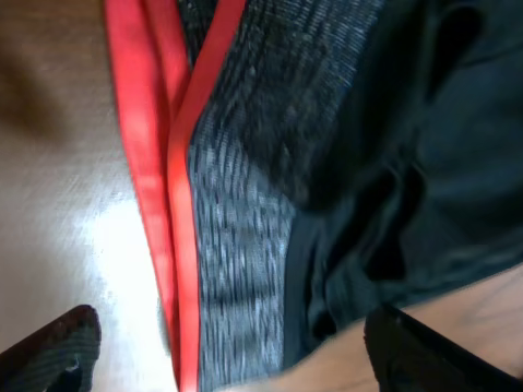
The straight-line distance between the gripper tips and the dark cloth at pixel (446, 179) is seventeen centimetres.
